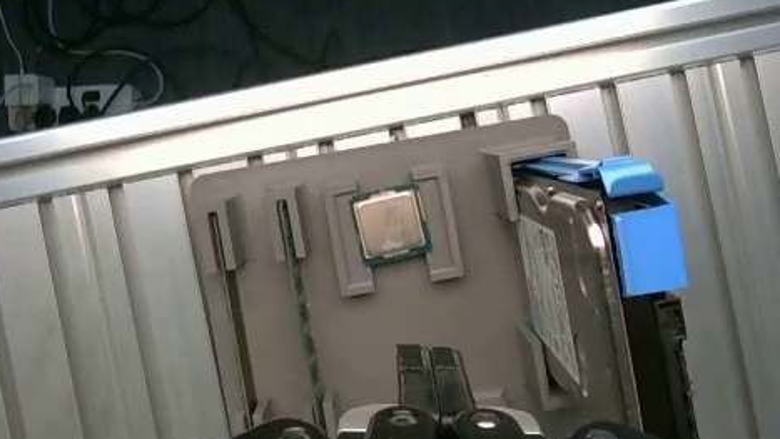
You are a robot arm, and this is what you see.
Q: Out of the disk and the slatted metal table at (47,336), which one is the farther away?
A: the slatted metal table
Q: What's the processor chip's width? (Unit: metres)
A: 0.034 m
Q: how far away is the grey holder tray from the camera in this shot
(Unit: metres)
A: 0.354 m
